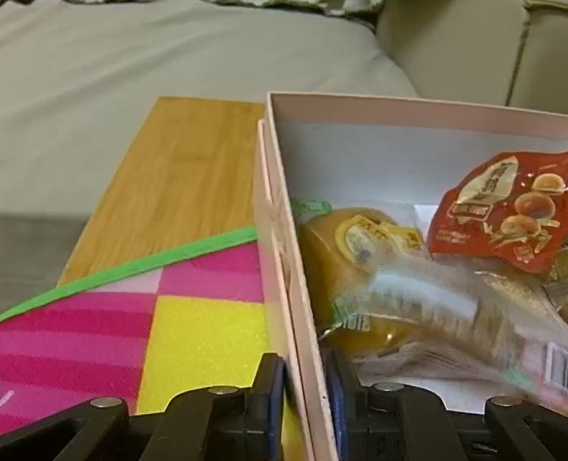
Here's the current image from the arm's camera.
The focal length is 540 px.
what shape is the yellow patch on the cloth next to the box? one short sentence It looks like a square or rectangle, partly cut off by the box and gripper.
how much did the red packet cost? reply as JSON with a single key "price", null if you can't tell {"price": null}
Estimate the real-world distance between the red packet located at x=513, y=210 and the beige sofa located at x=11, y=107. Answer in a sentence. The segment joining the red packet located at x=513, y=210 and the beige sofa located at x=11, y=107 has a length of 19.4 inches.
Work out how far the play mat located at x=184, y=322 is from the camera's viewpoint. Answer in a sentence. The camera sees the play mat located at x=184, y=322 at a depth of 8.3 inches.
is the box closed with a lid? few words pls No, it's open.
